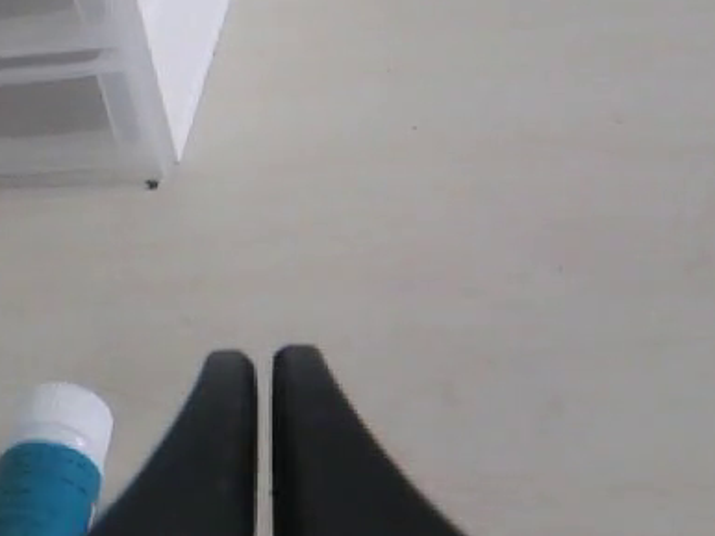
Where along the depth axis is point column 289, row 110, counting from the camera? 51.6 centimeters
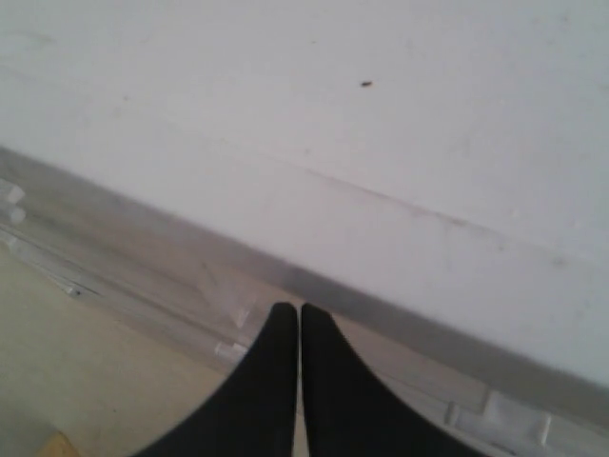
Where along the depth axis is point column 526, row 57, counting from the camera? 10.3 centimeters
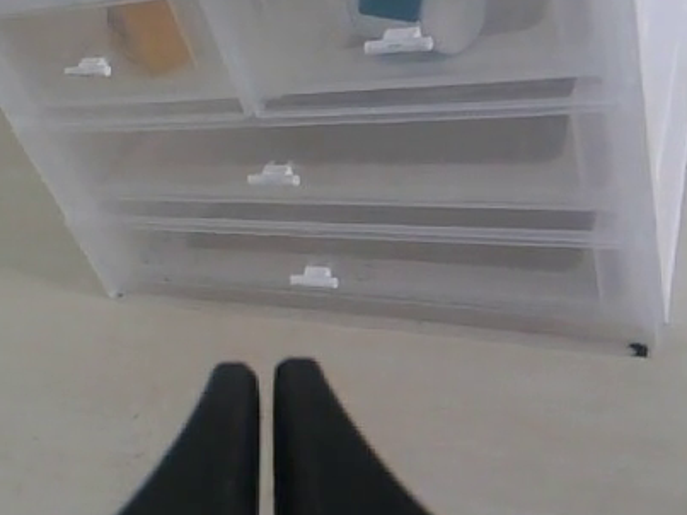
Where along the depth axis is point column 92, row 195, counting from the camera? 51.4 centimeters
